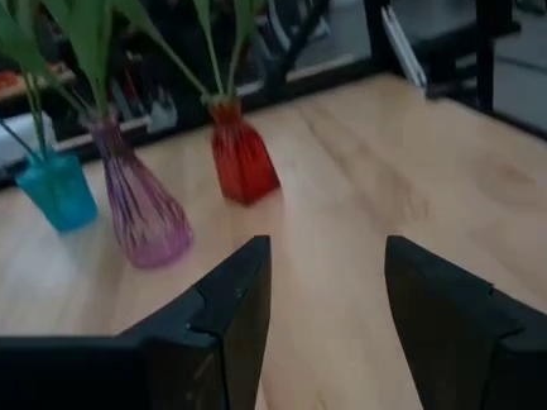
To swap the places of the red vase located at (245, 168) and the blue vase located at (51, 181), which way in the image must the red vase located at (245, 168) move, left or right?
Left.
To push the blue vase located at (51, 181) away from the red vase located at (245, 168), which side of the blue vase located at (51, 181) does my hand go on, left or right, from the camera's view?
Right.
